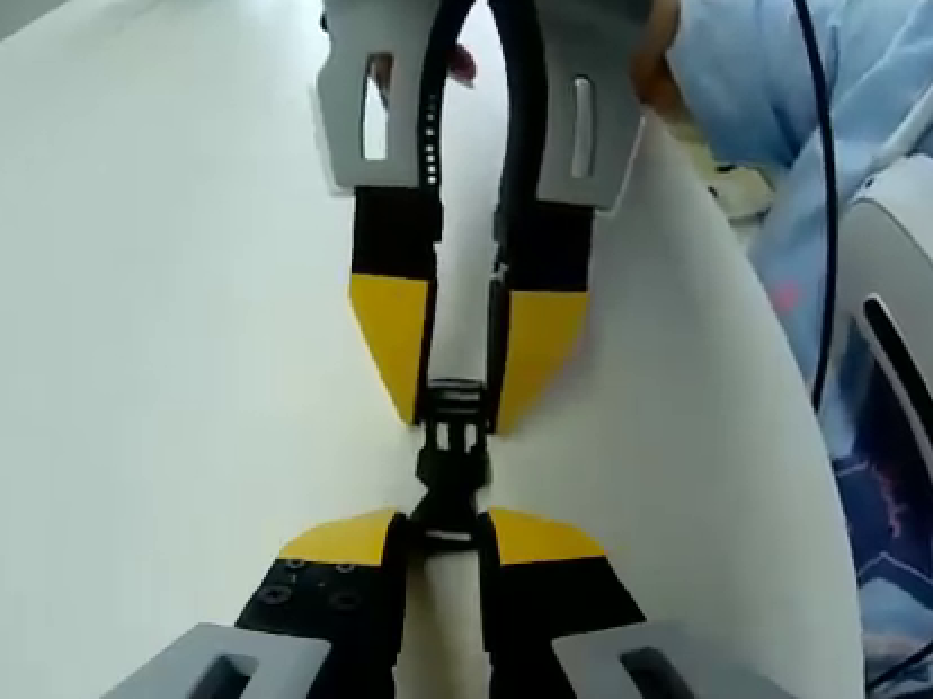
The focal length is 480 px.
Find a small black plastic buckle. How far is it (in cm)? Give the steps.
Pixel: (454, 463)
Opposite edges: (418, 464), (488, 471)
Size in pixels = √((488 − 418)² + (471 − 464)²) = 70 px
Physical size ≈ 2.1 cm
Distance = focal length × physical size ÷ size in pixels = 480 × 2.1 ÷ 70 = 14.4 cm
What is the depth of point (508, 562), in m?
0.08
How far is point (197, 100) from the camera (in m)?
0.30
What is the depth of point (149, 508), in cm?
12.0
